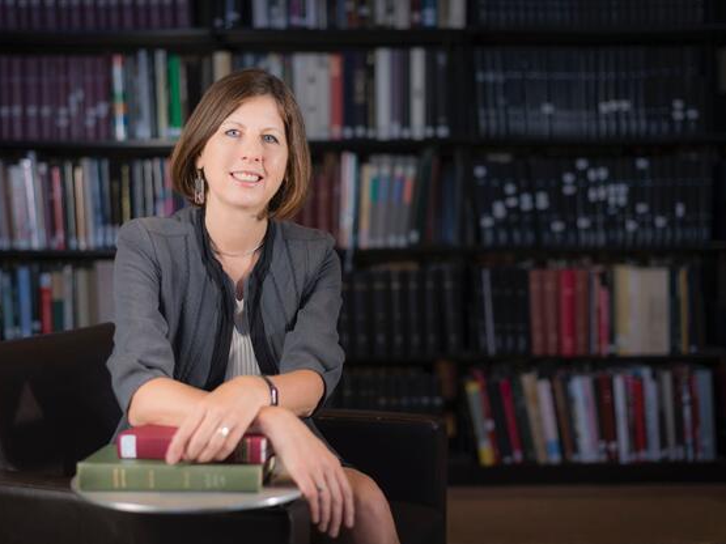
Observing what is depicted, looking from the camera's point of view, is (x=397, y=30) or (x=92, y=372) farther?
(x=397, y=30)

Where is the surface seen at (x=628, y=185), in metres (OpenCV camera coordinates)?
(0.95, -0.31, 3.18)

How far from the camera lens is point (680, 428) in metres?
3.23

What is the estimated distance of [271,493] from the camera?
1038 millimetres

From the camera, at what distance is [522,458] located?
3.22 meters

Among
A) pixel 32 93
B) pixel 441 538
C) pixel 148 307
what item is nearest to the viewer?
pixel 148 307

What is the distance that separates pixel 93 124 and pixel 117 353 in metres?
1.91

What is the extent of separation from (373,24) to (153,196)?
99 centimetres

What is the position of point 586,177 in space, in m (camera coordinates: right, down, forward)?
(0.80, -0.34, 3.17)

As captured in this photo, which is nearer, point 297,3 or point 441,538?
point 441,538

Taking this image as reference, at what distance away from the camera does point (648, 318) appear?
3.22 metres

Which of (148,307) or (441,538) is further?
(441,538)

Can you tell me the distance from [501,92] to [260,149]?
1831 millimetres

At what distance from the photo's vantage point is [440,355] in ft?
10.5

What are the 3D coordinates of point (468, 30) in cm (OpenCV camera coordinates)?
(38, -86, 315)

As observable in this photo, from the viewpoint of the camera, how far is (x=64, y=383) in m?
1.58

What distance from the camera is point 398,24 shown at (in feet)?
10.3

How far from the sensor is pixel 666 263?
348 centimetres

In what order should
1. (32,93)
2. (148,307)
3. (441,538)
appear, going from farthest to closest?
1. (32,93)
2. (441,538)
3. (148,307)

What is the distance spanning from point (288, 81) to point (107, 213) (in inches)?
31.4

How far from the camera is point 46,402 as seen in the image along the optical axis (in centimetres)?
151

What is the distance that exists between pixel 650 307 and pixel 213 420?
243cm

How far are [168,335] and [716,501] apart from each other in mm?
2300
